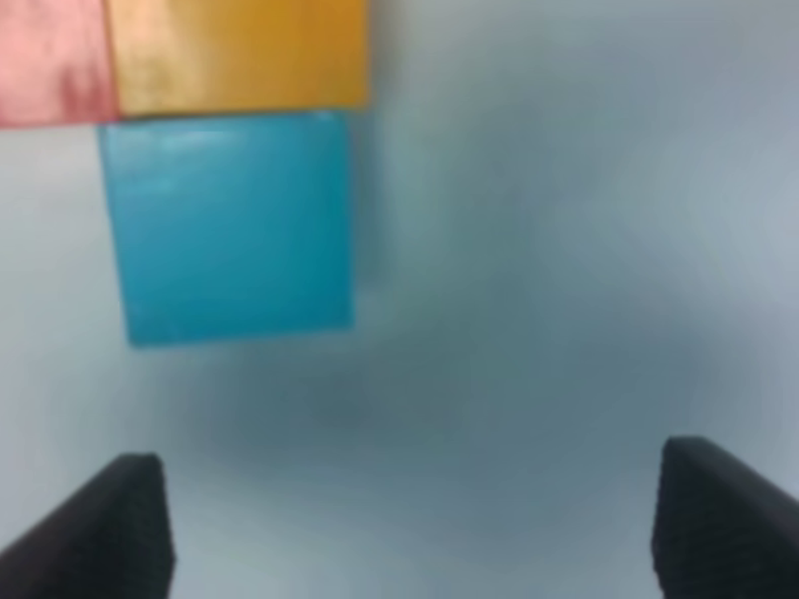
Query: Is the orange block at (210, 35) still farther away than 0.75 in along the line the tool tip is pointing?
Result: Yes
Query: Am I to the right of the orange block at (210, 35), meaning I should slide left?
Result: Yes
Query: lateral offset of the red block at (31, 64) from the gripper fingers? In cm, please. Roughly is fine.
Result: I'd say 6 cm left.
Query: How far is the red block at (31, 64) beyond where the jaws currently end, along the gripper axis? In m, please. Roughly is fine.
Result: 0.04 m along the approach axis.
